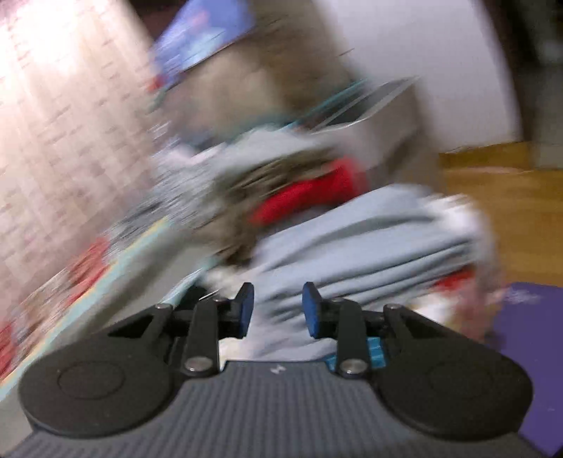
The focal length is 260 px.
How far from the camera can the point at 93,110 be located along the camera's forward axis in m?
1.09

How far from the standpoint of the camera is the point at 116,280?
25.42 inches

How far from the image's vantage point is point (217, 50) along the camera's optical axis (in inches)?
21.49

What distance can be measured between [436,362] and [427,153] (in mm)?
865

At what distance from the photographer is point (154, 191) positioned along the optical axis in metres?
1.15

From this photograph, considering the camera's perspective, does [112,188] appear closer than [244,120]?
No

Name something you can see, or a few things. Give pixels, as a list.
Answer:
- purple mat (528, 335)

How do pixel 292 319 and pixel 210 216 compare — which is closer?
pixel 292 319

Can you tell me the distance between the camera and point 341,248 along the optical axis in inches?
12.66

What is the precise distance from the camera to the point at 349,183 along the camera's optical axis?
48.3 centimetres

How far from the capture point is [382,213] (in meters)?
0.35

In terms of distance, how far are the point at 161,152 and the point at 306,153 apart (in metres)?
1.17

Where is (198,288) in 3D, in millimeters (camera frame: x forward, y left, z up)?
(514, 160, -119)

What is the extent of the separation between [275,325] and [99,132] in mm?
1430

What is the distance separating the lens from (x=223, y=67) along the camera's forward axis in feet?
1.95

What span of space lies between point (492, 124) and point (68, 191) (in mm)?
2309

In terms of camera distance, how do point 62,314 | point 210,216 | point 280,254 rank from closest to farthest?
point 280,254 < point 210,216 < point 62,314

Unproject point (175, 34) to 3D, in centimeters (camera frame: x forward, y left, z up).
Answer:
(59.6, 30.5, 57.3)
